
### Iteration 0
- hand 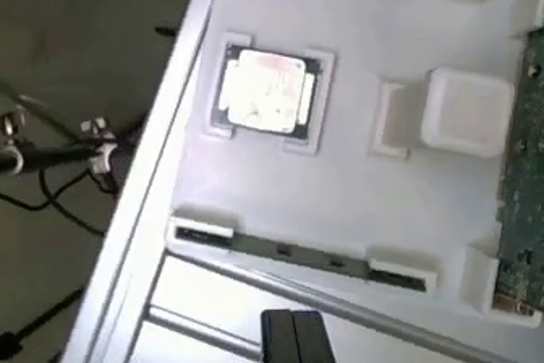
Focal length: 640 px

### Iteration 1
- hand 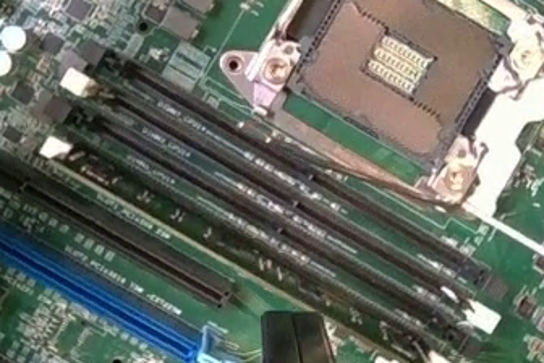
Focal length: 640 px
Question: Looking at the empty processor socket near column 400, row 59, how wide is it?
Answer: Approximately 0.057 metres

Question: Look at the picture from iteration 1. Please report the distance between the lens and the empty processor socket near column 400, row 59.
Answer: Approximately 0.216 metres

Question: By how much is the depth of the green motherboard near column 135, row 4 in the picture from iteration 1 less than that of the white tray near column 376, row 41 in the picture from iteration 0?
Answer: 0.153 metres

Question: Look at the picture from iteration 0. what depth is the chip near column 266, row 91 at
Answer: Approximately 0.353 metres

